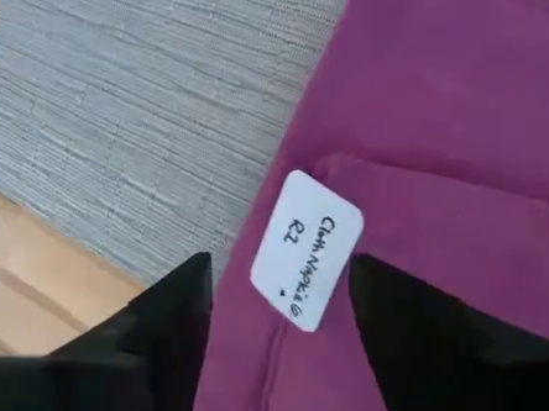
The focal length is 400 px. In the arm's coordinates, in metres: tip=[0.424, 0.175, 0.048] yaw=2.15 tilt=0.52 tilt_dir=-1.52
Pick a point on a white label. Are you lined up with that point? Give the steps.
White label: pixel (282, 259)
Where the gripper would land: (323, 244)
Error right in the image ≈ -0.016 m
Error up in the image ≈ -0.008 m
Image right, in the arm's axes = (cos(yaw), sin(yaw)) = (cos(2.15), sin(2.15)) = (-0.547, 0.837)
Image up, in the arm's axes = (-sin(yaw), cos(yaw)) = (-0.837, -0.547)
Move = error right · image right + error up · image up = -0.016 · (-0.547, 0.837) + (-0.008) · (-0.837, -0.547) = (0.015, -0.009) m
Target = tip + move = (0.424, 0.175) + (0.015, -0.009) = (0.439, 0.166) m
Distance to move = √(0.015² + (-0.009)²) = 0.017 m
Lined up (within 0.02 m)? 0.017 < 0.02, so yes
